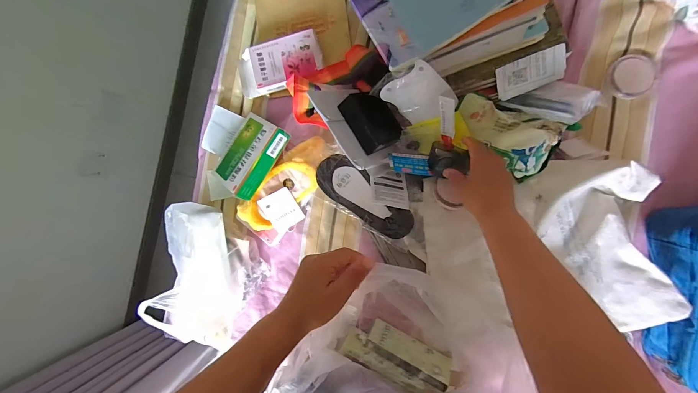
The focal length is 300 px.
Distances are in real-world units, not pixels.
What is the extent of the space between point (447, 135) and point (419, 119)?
0.183 feet

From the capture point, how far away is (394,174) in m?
0.53

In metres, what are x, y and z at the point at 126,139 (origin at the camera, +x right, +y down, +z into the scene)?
(-0.798, -0.205, 1.073)

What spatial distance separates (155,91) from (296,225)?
0.95m

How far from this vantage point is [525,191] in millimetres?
507

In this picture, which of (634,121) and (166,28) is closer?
(634,121)

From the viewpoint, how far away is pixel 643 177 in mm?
422

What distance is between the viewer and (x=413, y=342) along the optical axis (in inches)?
22.20

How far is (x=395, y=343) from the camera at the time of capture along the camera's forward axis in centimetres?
55.7

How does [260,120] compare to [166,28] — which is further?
[166,28]

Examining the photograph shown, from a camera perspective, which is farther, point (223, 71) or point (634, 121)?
point (223, 71)

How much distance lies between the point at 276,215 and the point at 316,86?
0.26 metres

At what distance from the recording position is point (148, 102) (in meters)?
1.14

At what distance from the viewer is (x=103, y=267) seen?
107.2 cm

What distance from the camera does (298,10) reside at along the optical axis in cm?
62.2

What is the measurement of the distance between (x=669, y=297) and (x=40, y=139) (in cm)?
131.8

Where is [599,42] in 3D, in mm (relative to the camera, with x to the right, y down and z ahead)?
(435, -267, 518)

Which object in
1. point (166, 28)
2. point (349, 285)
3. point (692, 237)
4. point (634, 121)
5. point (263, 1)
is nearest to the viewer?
point (349, 285)

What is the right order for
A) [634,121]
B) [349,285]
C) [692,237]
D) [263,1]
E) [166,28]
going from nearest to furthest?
[349,285]
[692,237]
[634,121]
[263,1]
[166,28]

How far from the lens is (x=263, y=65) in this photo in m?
0.60

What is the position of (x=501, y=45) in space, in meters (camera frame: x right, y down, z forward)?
(0.225, -0.223, 0.440)

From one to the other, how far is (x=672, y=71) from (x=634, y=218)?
258 millimetres

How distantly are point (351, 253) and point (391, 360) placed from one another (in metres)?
0.28
